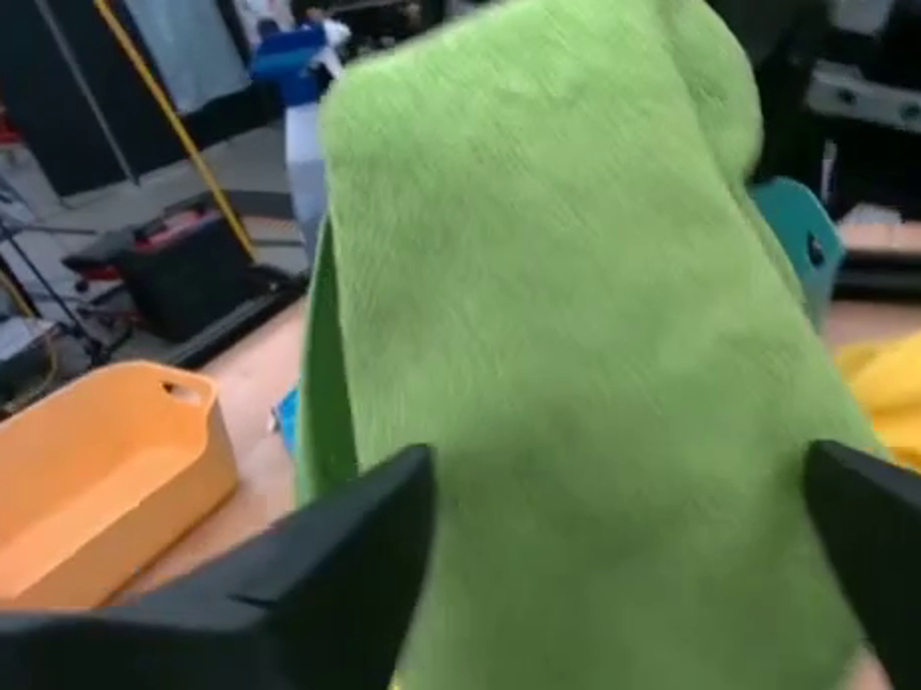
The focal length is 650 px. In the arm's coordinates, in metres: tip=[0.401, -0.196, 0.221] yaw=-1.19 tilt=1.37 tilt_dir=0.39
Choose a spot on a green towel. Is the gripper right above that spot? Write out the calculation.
Green towel: at (557, 286)
Going straight down, the gripper lands at: (619, 479)
Error right in the image ≈ -0.009 m
Error up in the image ≈ 0.020 m
Image right, in the arm's axes = (cos(yaw), sin(yaw)) = (cos(-1.19), sin(-1.19)) = (0.372, -0.928)
Image up, in the arm's axes = (-sin(yaw), cos(yaw)) = (0.928, 0.372)
Move = error right · image right + error up · image up = -0.009 · (0.372, -0.928) + 0.020 · (0.928, 0.372) = (0.015, 0.016) m
Target = tip + move = (0.401, -0.196) + (0.015, 0.016) = (0.416, -0.180) m
Length of the move = √(0.015² + 0.016²) = 0.022 m
Lined up (within 0.02 m)? 0.022 ≥ 0.02, so no
